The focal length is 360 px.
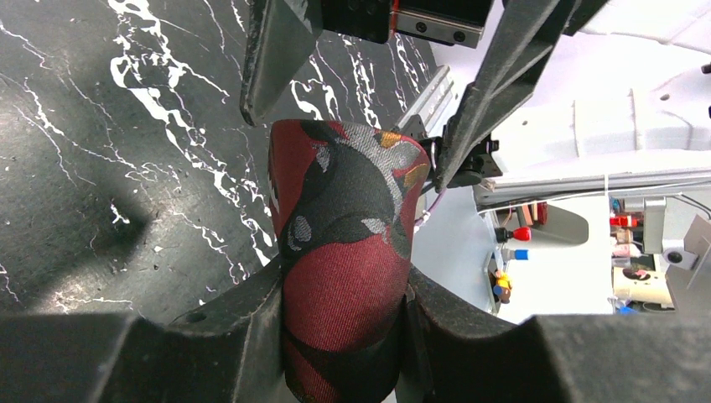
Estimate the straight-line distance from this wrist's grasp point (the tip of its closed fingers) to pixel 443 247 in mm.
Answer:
537

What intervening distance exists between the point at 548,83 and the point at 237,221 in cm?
61.5

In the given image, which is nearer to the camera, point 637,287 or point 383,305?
point 383,305

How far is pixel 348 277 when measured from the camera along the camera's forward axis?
0.279 feet

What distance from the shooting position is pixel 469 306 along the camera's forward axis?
0.266 feet

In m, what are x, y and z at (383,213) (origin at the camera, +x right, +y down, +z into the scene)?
(0.008, 0.002, 0.085)

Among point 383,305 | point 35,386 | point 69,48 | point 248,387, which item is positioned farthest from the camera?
point 69,48

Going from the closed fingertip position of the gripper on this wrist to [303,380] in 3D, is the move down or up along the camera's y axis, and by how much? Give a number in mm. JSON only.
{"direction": "down", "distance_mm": 27}

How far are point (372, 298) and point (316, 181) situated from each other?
31 millimetres

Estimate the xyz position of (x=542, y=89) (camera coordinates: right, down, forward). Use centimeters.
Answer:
(35.7, -21.3, 66.4)

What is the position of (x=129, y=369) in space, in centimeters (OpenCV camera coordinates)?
(-2.2, 1.6, 3.6)

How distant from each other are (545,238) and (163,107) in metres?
3.235

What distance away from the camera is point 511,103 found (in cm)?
16.7

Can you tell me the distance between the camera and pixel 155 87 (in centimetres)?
26.2

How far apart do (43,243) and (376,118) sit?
394 millimetres

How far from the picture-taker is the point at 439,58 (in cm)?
70.6

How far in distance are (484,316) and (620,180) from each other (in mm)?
765

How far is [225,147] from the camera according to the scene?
0.307 metres

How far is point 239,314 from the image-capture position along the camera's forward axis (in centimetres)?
7.5

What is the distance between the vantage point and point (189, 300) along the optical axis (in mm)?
273

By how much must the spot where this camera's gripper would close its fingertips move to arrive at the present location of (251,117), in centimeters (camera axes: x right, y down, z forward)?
(-4.1, -5.7, 1.2)

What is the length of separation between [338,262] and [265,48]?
109 millimetres

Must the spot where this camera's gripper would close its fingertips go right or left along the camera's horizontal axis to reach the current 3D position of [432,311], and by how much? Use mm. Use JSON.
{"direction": "right", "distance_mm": 20}

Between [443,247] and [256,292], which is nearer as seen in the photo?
[256,292]

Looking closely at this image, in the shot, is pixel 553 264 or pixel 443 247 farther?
pixel 553 264

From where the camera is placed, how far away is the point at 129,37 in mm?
250

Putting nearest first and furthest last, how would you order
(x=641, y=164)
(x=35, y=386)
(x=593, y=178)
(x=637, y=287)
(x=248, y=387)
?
(x=35, y=386) → (x=248, y=387) → (x=641, y=164) → (x=593, y=178) → (x=637, y=287)
